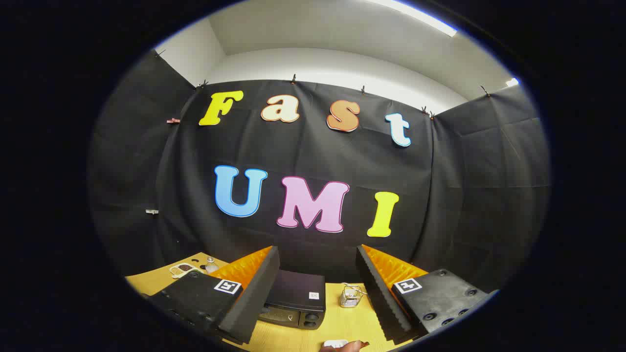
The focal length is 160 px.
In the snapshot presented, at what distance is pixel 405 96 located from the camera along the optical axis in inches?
39.99

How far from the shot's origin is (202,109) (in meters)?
0.821

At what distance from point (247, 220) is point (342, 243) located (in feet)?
1.740

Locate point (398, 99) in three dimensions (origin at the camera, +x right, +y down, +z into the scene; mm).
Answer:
(652, -773, 1002)

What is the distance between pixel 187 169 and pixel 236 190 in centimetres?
41.4

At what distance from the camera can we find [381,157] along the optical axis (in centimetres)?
87.9

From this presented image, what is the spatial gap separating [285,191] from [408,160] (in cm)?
77.7

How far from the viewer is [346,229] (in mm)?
809

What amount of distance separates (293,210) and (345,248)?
1.212 feet

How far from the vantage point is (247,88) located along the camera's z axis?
876 millimetres

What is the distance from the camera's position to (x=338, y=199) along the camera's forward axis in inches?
32.47

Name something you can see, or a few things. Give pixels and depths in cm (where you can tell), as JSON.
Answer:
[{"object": "clear glass jar", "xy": [211, 265]}, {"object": "small plate", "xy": [335, 343]}, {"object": "small divided dish", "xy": [182, 268]}, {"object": "small wire basket", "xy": [351, 296]}, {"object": "wooden table", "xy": [337, 324]}, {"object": "toaster oven", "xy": [296, 299], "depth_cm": 34.1}]

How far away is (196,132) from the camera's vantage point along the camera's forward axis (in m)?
0.803

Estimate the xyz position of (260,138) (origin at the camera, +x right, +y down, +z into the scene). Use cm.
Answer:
(-32.4, -28.7, 84.0)

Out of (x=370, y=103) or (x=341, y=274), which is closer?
(x=341, y=274)

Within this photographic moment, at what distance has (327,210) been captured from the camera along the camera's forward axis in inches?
32.05
